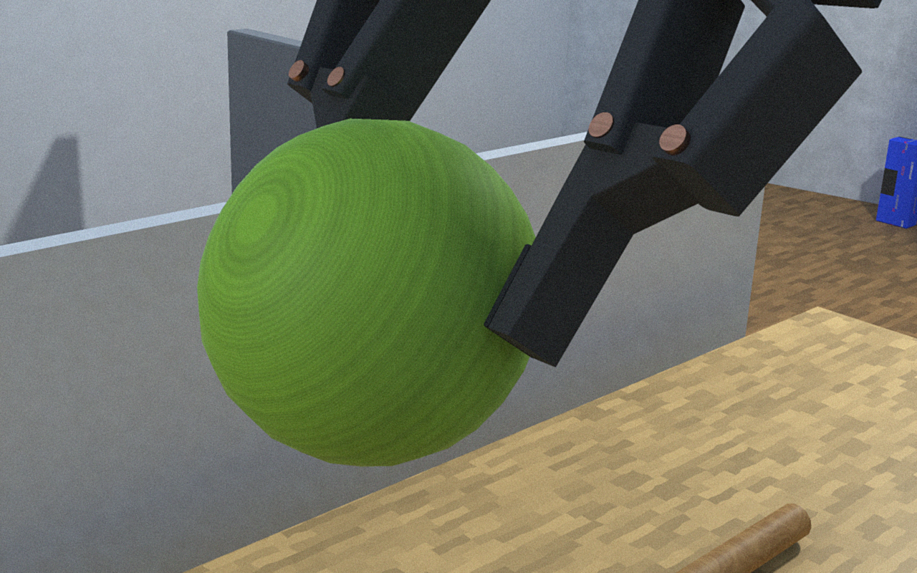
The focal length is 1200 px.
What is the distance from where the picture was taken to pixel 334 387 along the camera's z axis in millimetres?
191

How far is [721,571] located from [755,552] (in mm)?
37

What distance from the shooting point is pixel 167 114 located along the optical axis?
3.016 meters

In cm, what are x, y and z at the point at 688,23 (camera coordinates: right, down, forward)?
(3.8, -4.4, 19.9)

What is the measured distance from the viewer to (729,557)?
2.476 ft

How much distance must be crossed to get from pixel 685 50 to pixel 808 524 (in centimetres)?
67.2

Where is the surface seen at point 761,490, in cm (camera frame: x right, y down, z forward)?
(22.3, 15.1, 88.4)

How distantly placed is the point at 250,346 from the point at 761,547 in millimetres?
642

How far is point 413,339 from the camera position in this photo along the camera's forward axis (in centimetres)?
18.9

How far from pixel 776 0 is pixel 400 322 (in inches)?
2.99

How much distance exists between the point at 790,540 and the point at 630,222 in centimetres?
65.2

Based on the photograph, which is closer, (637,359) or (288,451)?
(288,451)

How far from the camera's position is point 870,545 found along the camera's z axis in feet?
2.689

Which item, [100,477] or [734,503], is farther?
[734,503]

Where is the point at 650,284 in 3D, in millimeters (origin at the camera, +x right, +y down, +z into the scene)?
(190, -2, 1186)

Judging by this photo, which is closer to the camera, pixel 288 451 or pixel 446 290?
pixel 446 290

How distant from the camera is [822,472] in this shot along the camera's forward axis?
0.914 m

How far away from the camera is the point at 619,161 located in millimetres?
191

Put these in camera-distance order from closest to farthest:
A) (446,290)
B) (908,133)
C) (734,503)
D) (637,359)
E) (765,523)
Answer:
(446,290)
(765,523)
(734,503)
(637,359)
(908,133)

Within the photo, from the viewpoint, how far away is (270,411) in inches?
7.86

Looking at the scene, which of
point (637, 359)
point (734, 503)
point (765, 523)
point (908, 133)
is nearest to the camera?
point (765, 523)

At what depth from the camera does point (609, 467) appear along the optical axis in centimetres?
90.9

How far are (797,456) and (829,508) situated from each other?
0.254ft
